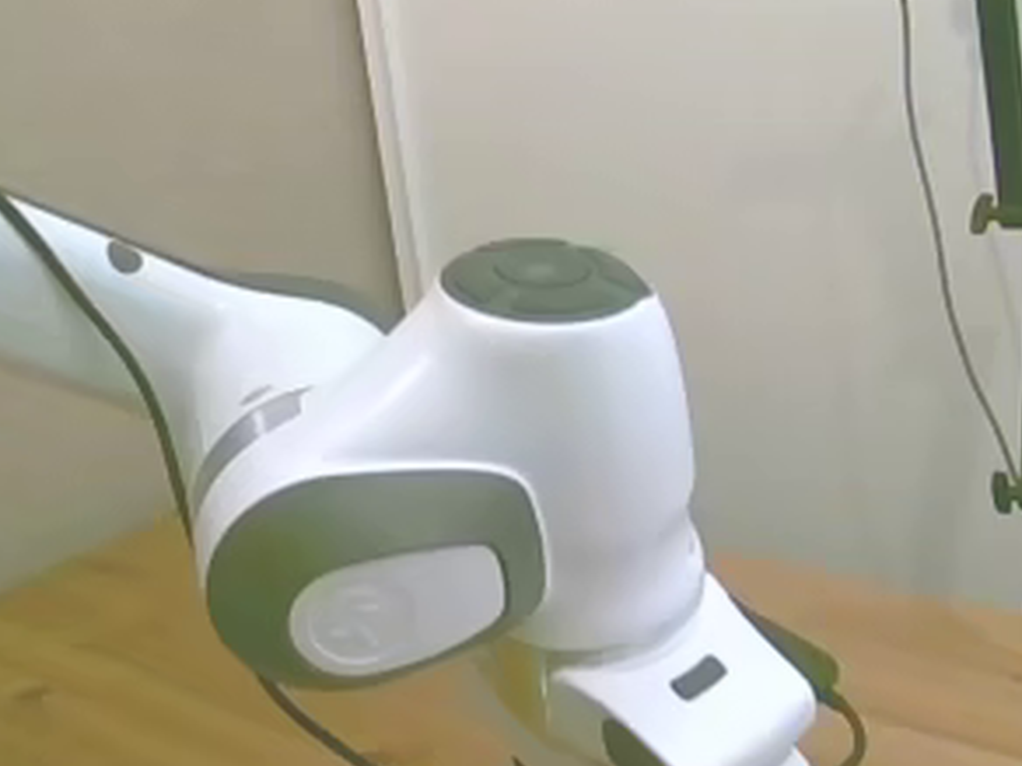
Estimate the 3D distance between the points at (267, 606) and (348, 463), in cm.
5.1
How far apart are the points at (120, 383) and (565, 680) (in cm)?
19.8
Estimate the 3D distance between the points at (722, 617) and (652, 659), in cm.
3.5
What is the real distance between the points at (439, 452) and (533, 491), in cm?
3.4
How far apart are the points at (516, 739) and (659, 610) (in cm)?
14.7
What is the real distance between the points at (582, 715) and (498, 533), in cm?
9.7
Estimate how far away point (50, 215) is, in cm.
49.4
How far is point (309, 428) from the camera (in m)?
0.446
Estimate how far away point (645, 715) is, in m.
0.475
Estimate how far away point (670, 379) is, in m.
0.459
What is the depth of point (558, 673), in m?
0.491
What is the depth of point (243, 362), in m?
0.506
